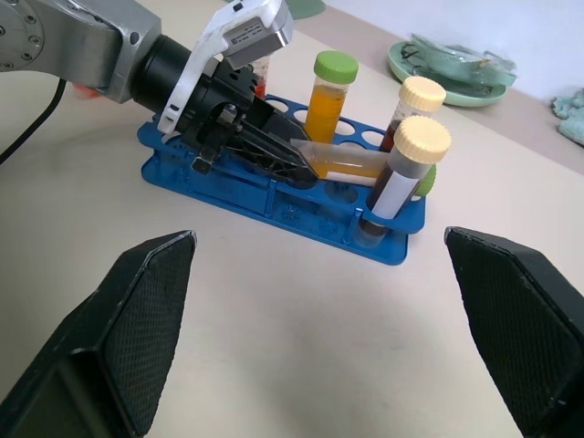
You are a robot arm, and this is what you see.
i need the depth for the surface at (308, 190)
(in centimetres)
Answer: 28.2 centimetres
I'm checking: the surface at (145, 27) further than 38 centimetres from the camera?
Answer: No
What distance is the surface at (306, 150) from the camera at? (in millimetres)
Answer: 280 millimetres
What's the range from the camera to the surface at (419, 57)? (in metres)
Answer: 0.578 metres
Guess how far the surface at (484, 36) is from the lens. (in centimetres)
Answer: 61.6 centimetres
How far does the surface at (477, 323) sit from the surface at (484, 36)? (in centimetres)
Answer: 69.1 centimetres
